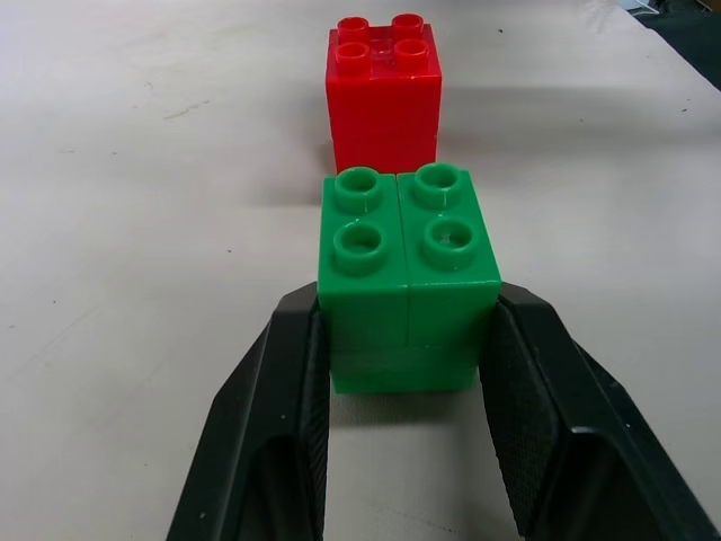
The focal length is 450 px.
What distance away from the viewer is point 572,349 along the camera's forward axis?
0.222 ft

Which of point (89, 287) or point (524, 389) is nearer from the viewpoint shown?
point (524, 389)

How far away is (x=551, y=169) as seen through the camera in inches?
5.60

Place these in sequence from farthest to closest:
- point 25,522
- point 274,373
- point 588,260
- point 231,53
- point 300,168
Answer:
point 231,53
point 300,168
point 588,260
point 25,522
point 274,373

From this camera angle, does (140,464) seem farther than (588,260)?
No

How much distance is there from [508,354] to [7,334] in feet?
0.414

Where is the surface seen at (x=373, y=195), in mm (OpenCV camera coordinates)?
(2, -16, 91)

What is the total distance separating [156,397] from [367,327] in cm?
5.4

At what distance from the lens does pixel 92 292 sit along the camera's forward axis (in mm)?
122

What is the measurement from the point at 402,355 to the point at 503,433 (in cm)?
2.4

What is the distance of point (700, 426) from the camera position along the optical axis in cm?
8.8

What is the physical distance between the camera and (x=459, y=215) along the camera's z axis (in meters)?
0.089

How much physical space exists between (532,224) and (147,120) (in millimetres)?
151

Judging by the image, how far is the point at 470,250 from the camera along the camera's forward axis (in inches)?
3.07

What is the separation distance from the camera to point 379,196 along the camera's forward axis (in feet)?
0.304

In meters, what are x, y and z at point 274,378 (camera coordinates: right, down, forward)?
(-0.013, 0.016, 0.066)

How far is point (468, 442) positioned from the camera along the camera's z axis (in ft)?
0.288

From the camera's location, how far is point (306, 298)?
0.085m

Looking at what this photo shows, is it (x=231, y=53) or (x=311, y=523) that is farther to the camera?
(x=231, y=53)

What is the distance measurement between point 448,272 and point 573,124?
0.367 feet

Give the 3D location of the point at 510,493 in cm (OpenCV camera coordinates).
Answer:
(2.8, 4.2, 8.3)

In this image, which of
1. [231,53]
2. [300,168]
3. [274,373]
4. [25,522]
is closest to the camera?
[274,373]
